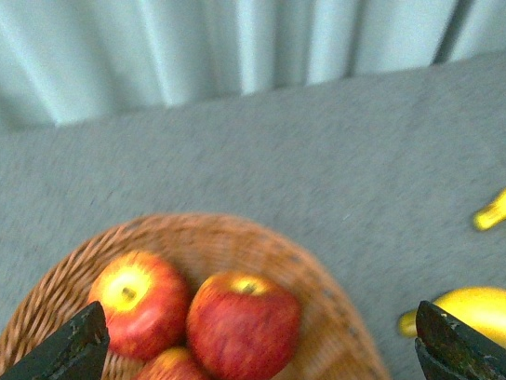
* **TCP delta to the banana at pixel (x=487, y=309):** 0.177 meters right, then 0.110 meters down, then 0.115 meters forward
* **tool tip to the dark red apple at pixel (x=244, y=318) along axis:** 0.075 meters
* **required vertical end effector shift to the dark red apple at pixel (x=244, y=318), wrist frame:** 0.080 meters down
